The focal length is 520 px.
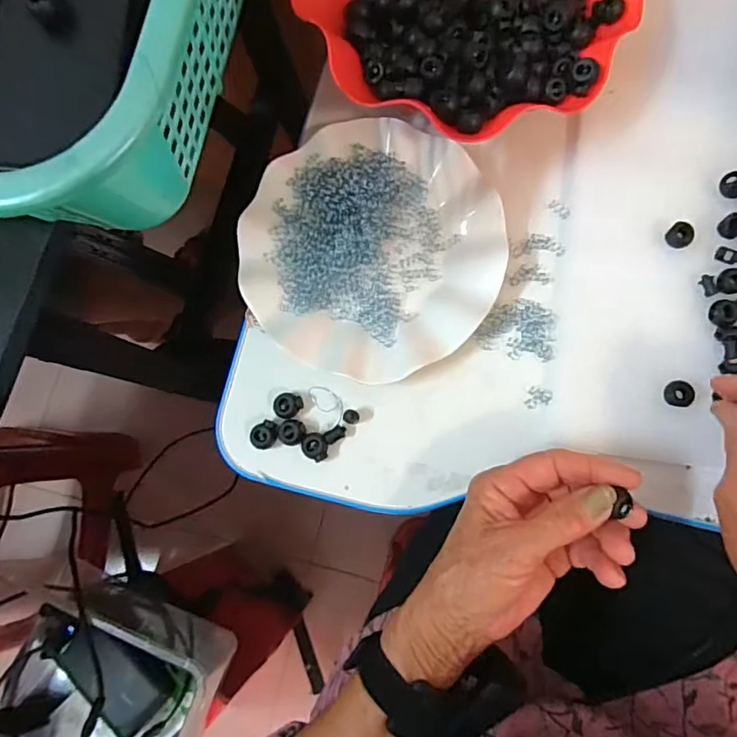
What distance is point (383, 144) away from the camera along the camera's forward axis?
37.8cm

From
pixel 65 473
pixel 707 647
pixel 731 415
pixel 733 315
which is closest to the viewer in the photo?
pixel 731 415

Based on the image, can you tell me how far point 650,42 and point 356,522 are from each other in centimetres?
89.9

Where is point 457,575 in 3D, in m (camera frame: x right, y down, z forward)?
(0.049, 0.113, 0.287)

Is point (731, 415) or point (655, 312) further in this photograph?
point (655, 312)

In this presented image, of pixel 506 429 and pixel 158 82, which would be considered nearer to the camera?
pixel 158 82

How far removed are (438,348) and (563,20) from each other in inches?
9.00

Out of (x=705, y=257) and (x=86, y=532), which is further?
(x=86, y=532)

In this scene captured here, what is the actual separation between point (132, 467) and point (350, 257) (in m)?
0.88

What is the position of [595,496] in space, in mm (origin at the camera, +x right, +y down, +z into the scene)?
(124, 69, 278)

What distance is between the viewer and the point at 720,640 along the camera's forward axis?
1.315ft

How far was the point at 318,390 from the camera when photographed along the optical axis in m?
0.37

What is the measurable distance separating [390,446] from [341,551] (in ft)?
2.43

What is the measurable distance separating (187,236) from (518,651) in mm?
481

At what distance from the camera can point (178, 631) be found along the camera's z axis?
26.43 inches

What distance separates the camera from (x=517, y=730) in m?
0.36

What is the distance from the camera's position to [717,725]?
38.4 centimetres

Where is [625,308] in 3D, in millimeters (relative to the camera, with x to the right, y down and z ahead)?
(179, -42, 350)

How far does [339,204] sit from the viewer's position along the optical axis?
1.211ft

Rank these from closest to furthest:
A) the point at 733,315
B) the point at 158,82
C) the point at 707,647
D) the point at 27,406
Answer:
the point at 158,82
the point at 733,315
the point at 707,647
the point at 27,406

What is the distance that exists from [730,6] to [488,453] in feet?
1.26

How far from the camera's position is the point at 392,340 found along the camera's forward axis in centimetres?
35.9

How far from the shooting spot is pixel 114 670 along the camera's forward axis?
2.041 ft
